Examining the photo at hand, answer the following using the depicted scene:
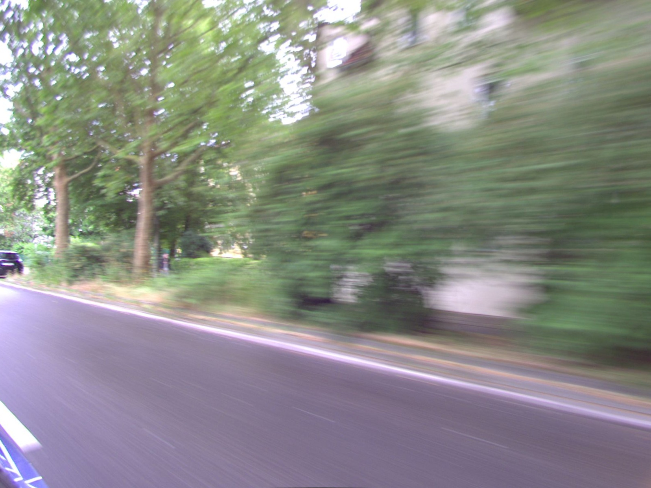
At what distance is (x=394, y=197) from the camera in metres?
5.21

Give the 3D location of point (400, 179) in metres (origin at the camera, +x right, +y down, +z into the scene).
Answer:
(0.96, -0.80, 5.22)

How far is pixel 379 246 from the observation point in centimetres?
517

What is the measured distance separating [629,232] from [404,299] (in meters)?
2.78

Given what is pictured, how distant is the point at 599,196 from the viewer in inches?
152

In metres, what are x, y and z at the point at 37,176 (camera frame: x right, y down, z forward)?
(-16.14, -3.66, 22.62)

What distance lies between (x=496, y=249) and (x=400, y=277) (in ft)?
4.98

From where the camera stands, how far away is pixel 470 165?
16.0 ft

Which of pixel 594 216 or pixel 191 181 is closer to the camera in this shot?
pixel 594 216

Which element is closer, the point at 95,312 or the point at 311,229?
the point at 311,229

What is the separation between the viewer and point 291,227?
20.8 feet

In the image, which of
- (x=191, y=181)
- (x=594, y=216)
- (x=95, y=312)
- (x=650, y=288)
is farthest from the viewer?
(x=191, y=181)

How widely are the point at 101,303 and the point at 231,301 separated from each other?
4167 mm

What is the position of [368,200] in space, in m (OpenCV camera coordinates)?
(0.56, -0.56, 5.32)

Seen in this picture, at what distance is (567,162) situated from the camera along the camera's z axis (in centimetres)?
384

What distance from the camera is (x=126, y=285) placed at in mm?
13185

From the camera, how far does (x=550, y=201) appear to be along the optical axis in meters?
4.11

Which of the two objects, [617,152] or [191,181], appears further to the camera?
[191,181]

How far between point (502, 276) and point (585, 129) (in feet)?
5.22

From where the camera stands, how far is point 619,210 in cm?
373

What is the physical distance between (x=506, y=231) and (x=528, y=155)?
0.90m

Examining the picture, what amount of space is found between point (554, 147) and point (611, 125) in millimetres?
550

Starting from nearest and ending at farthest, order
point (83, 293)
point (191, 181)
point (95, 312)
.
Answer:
point (95, 312) < point (83, 293) < point (191, 181)
